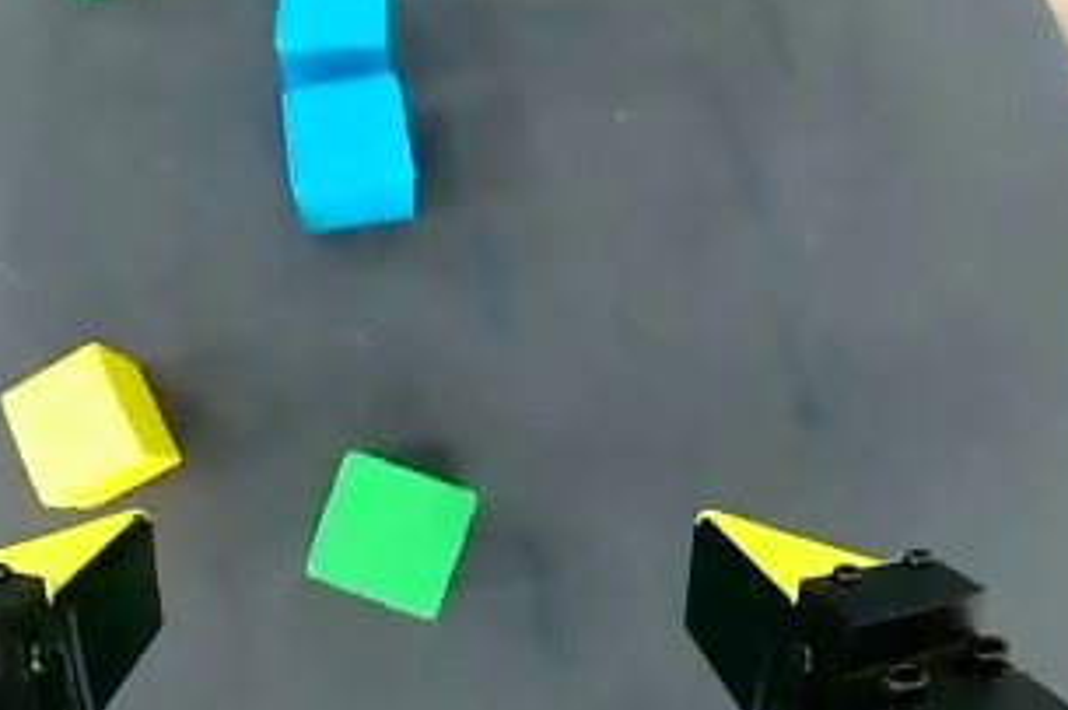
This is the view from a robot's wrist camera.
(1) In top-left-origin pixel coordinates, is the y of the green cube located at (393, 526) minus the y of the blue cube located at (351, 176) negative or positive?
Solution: Positive
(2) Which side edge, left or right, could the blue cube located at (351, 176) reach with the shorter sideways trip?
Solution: Left
